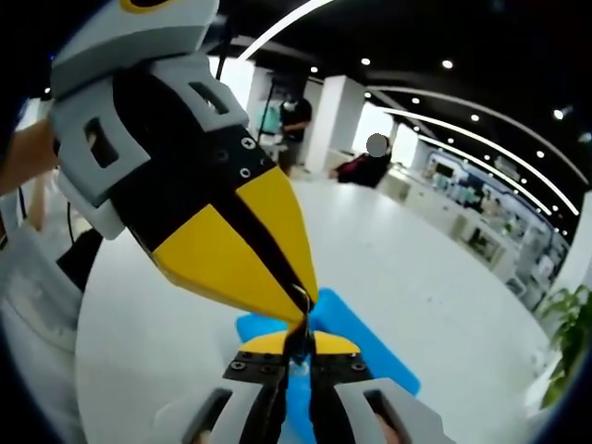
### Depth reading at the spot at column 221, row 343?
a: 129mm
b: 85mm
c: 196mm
c

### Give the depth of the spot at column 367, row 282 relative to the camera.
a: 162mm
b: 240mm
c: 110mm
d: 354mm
d

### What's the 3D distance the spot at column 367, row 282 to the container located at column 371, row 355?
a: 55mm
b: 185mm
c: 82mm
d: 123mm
b

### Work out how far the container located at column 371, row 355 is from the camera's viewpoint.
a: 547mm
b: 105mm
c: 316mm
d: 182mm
d

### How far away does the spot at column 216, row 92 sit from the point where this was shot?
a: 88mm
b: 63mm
b

